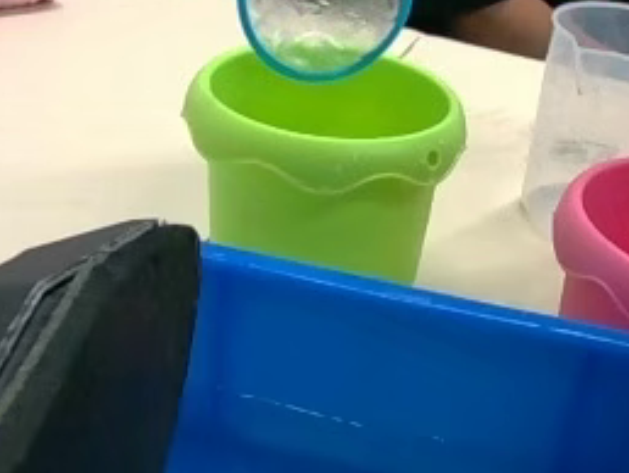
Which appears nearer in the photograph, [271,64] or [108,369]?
[108,369]

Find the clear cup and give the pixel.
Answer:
[627, 106]

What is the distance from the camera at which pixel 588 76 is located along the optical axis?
42.3cm

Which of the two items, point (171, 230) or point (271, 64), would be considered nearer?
point (171, 230)

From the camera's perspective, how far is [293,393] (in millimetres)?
323

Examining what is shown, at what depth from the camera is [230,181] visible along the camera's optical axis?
360 millimetres

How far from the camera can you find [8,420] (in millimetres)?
65

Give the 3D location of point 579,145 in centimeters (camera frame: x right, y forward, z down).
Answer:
(12.8, 45.6, -4.4)

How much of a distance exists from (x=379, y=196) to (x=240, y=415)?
90mm

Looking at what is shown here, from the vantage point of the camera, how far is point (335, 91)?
0.42 metres

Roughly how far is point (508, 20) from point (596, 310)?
65.1 cm

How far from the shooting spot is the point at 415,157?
0.35 m

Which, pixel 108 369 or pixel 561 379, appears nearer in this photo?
pixel 108 369

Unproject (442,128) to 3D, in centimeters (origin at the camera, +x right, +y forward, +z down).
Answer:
(4.7, 35.4, -4.0)

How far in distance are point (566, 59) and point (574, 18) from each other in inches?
1.64

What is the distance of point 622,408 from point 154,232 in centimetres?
22.7

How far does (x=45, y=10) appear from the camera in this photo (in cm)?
72.5

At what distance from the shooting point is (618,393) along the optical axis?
0.931 ft
